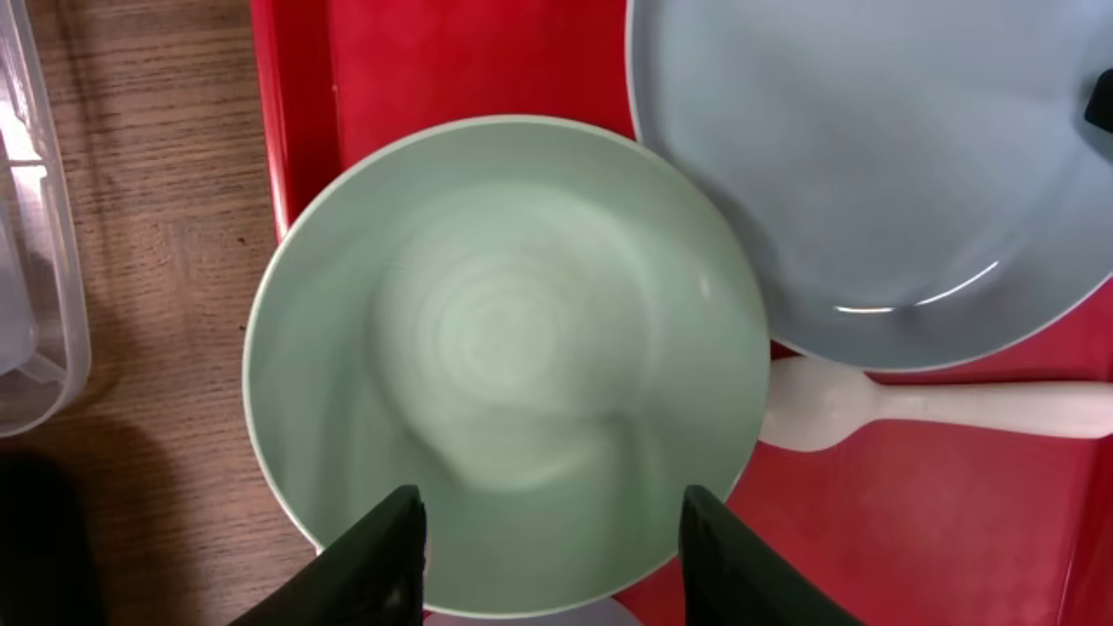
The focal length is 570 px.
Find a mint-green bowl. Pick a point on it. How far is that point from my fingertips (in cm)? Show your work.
Where the fingertips would meet: pixel (551, 514), depth ≈ 9.5 cm
Mint-green bowl: pixel (508, 346), depth ≈ 17.3 cm
Forward = object depth − fingertip depth = 17.3 − 9.5 = 7.8 cm
Right of the fingertips ≈ -1.4 cm
Down from the fingertips ≈ -2.4 cm
Distance = √(forward² + right² + down²) = √(7.8² + (-1.4)² + (-2.4)²) = 8.3 cm
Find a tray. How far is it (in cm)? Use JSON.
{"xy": [936, 520], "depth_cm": 21.5}
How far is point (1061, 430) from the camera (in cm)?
20.9
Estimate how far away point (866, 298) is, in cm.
18.9
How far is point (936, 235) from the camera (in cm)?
18.8
